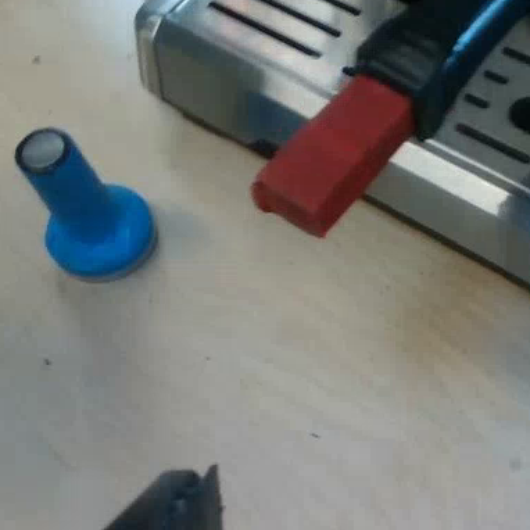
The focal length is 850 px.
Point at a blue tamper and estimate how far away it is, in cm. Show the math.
Location: (82, 206)
Edges: (16, 159), (140, 266)
Apparent size = √((140 − 16)² + (266 − 159)²) = 164 px
Physical size ≈ 7.3 cm
Depth = focal length × physical size / apparent size = 850 × 7.3 / 164 = 37.8 cm
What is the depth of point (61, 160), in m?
0.354
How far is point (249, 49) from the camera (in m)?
0.393
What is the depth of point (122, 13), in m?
0.490
